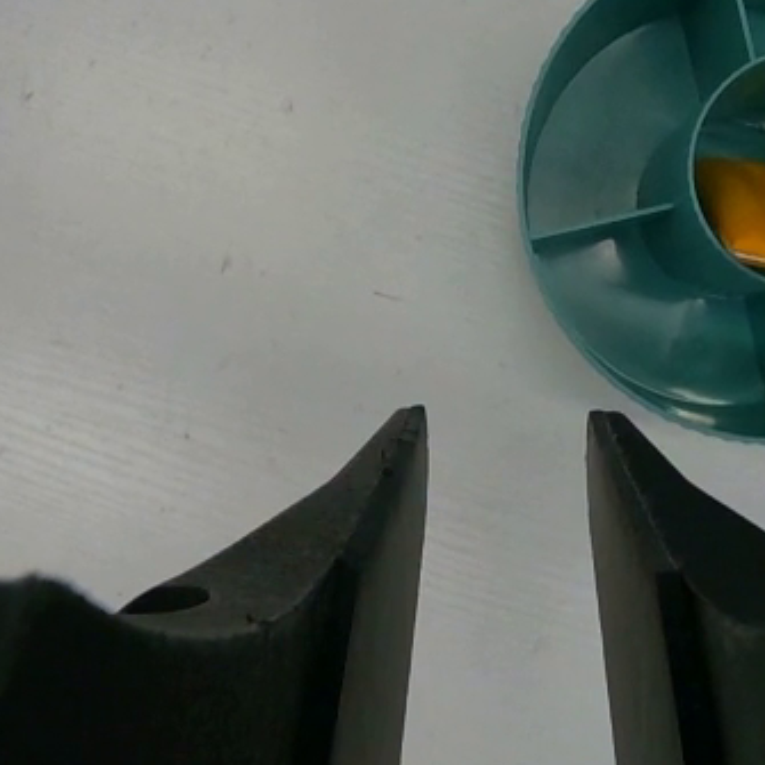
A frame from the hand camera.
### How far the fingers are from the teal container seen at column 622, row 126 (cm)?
The fingertips are 19.8 centimeters from the teal container seen at column 622, row 126.

